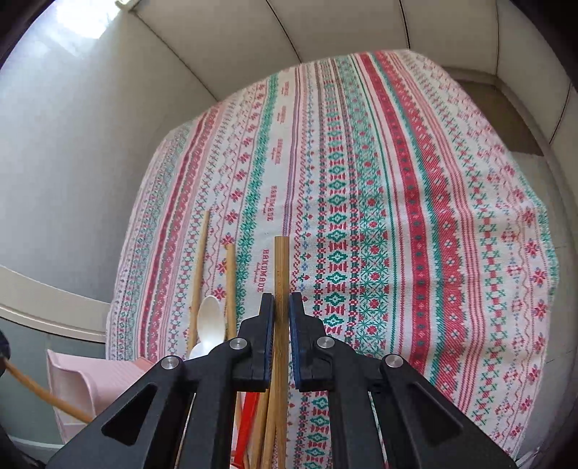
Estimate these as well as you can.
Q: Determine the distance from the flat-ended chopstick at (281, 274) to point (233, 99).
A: approx. 36.8 cm
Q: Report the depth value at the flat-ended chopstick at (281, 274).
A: approx. 12.5 cm
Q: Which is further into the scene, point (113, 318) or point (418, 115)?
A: point (113, 318)
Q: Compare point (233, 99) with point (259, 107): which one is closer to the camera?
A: point (259, 107)
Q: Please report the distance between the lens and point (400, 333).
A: approx. 13.2 cm
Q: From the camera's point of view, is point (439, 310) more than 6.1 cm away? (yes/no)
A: yes
